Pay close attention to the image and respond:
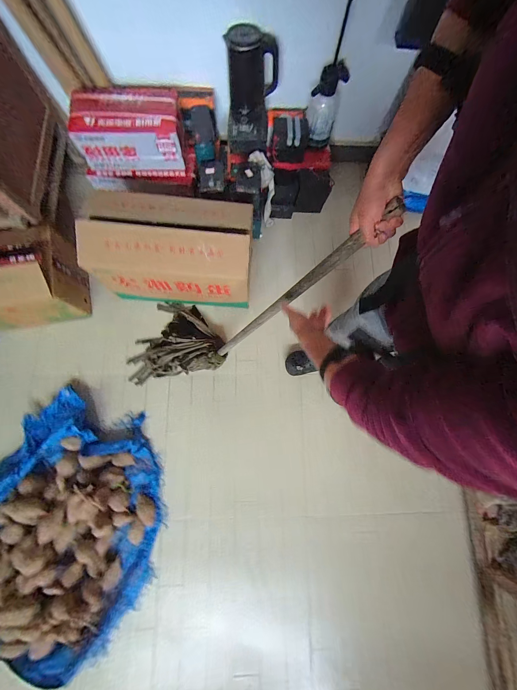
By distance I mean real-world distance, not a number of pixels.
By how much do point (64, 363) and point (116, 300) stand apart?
1.128 feet

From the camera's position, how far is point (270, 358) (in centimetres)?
121.9

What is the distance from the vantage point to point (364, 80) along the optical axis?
3.408ft

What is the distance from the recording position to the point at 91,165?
1.056 metres

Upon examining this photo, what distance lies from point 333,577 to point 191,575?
56.9 centimetres

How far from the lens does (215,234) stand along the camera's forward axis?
917 mm

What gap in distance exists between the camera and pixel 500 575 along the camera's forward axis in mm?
914

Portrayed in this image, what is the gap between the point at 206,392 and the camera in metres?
1.201

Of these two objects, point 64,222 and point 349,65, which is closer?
point 349,65

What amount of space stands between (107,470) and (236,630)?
789mm

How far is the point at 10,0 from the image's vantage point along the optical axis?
799mm

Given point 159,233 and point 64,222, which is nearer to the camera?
point 159,233

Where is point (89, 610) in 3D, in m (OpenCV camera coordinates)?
(-0.581, 0.912, 0.913)

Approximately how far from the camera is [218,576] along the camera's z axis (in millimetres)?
1065

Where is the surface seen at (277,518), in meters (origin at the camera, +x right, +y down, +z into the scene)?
(0.080, 0.722, 1.105)

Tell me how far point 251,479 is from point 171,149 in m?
1.363

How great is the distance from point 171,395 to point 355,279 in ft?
3.137

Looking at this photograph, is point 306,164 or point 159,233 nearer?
point 159,233

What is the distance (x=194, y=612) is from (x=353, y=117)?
2.139 metres

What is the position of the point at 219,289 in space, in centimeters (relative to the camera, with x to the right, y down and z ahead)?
(-15.5, -21.8, 104.7)

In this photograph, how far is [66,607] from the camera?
2.938 feet
